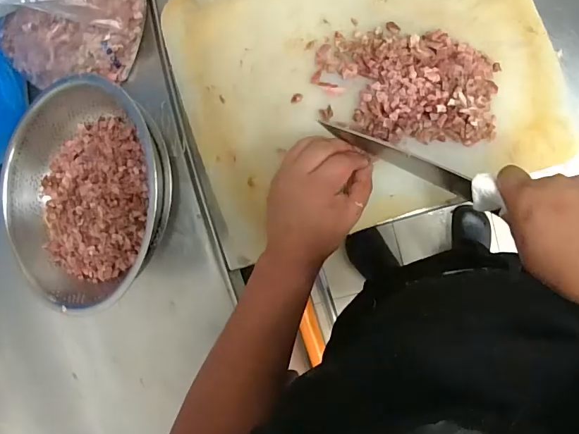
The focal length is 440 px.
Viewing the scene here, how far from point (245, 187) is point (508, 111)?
0.915 ft

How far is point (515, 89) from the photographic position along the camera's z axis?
386 millimetres

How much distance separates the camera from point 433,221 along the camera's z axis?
119.9cm

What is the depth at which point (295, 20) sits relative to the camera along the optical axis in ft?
1.422

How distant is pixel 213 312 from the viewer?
1.753 feet

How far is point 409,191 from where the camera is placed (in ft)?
1.374

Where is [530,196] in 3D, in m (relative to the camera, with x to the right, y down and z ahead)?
(0.149, -0.018, 0.244)

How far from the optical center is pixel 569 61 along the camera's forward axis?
1.295 ft

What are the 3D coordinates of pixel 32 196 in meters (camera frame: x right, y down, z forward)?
(-0.334, -0.042, 0.491)

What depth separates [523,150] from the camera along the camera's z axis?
38.9cm

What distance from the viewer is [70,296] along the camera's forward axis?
1.486 feet

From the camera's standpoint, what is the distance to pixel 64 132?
1.595 ft

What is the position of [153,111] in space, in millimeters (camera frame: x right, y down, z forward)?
(-171, -134, 512)
